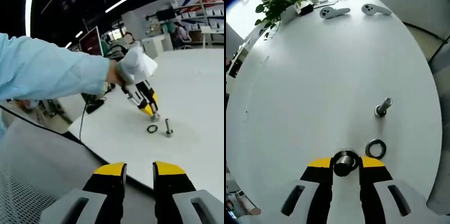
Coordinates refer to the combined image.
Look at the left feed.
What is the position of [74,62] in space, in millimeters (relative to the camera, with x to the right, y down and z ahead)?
(-85, -106, 250)

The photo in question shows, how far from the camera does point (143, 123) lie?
40.2cm

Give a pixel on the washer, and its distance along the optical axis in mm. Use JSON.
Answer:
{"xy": [152, 128], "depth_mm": 367}

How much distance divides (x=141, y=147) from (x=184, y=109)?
0.634 feet

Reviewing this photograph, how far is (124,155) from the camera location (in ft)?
1.099

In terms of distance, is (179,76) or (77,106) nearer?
(179,76)

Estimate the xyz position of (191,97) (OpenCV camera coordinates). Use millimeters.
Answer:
(294, -55, 389)

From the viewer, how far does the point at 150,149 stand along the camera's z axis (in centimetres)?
30.8

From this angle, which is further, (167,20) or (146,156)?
(167,20)

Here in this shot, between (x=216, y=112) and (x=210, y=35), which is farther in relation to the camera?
(x=210, y=35)

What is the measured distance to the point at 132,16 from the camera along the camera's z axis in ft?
13.603

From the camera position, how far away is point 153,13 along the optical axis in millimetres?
3907

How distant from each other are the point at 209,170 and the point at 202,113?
0.194 meters

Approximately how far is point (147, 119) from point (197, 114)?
169 mm

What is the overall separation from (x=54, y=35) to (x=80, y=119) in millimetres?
5380

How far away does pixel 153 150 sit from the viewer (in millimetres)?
304

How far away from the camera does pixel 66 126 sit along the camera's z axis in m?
2.548

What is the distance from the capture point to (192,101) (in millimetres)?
370
